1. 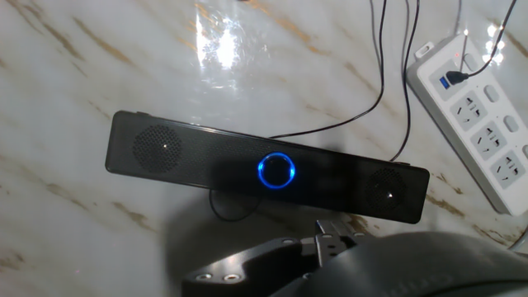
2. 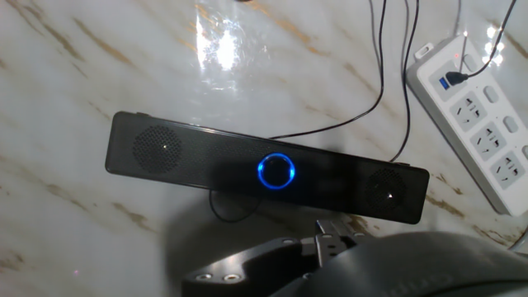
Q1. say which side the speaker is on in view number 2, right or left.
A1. left

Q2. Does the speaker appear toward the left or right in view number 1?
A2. left

